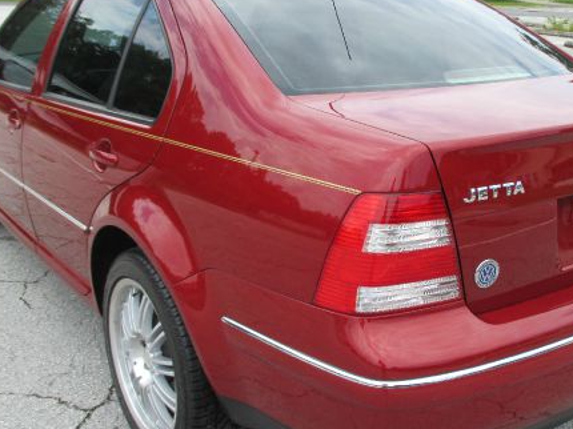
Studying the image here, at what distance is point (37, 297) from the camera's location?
358cm

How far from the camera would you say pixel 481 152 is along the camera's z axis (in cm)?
159

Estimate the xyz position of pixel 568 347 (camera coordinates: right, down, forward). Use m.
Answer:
(0.71, 0.33, 1.72)

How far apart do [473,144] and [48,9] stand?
2.33 m

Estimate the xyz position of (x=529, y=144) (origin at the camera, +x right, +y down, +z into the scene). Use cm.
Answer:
(59, -17, 165)

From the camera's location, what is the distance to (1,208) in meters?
3.67

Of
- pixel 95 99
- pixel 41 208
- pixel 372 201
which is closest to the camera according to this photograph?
pixel 372 201

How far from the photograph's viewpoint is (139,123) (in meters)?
2.23

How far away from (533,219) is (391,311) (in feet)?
1.45

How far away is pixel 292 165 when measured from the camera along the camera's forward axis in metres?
1.67

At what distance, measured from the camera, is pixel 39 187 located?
9.80 ft

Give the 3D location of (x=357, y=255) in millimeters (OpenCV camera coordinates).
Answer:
(161, 91, 1556)

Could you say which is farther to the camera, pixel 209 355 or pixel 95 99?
pixel 95 99

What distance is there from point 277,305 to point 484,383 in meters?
0.52

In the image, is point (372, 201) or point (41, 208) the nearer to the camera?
point (372, 201)

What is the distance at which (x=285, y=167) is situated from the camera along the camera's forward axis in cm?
168

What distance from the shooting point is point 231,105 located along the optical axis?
189cm

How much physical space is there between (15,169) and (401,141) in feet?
7.38

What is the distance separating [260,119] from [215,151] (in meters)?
0.16

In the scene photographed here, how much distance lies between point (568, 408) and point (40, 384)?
2.00m

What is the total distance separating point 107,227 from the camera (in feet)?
7.85

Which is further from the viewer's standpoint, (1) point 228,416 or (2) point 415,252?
(1) point 228,416

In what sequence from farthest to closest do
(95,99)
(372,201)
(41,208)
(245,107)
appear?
1. (41,208)
2. (95,99)
3. (245,107)
4. (372,201)
